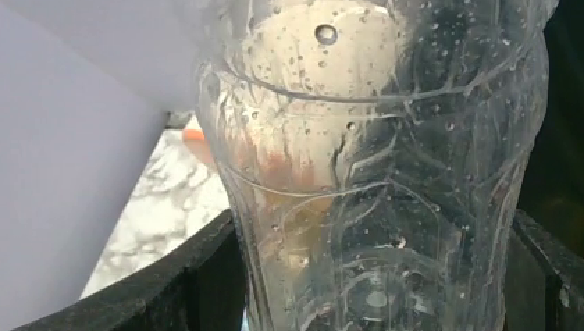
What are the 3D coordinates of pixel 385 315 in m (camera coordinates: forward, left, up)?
(0.126, -0.020, -0.031)

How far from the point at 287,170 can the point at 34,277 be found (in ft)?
3.114

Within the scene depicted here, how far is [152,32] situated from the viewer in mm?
825

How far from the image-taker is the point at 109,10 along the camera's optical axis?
0.817 metres

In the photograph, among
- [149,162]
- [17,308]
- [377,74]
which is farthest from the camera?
[149,162]

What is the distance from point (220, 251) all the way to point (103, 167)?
964mm

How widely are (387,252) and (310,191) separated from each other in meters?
0.021

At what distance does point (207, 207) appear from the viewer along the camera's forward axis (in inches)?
35.28

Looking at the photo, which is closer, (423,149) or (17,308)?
(423,149)

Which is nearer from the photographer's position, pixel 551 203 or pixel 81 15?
pixel 551 203

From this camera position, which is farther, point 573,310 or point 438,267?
point 438,267

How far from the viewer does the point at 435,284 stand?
125 mm

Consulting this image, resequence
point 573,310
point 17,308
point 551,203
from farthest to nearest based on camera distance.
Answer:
point 17,308 > point 551,203 > point 573,310

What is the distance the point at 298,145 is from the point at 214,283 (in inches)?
1.18

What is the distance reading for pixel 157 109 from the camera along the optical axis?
1.107 metres

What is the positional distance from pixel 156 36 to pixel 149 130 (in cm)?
29.5

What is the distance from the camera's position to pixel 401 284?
0.124 metres

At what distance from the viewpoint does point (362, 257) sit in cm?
12.3

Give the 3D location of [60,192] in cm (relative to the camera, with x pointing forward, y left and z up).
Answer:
(99.4, 34.4, -4.0)

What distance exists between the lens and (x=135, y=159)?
3.549ft

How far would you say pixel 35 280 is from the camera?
974 mm

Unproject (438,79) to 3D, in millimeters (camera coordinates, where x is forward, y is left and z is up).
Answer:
(109, -27, 16)

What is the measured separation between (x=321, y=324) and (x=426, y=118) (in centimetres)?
4.9
